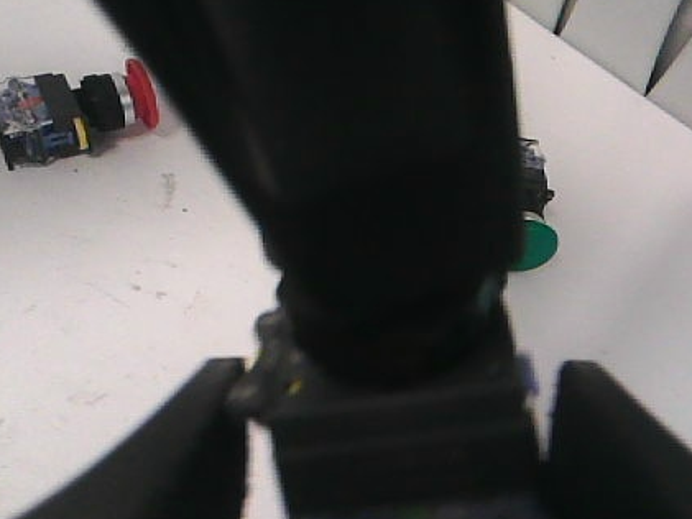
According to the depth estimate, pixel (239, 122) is 7 centimetres from the camera.
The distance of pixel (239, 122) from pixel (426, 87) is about 2 centimetres.
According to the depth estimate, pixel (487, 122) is 8 centimetres from the camera.
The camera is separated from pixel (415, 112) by 8 centimetres.
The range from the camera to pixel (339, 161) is 8 centimetres.
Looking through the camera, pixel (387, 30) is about 7 centimetres away.
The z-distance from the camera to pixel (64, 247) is 40 centimetres.
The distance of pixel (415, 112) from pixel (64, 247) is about 35 centimetres.
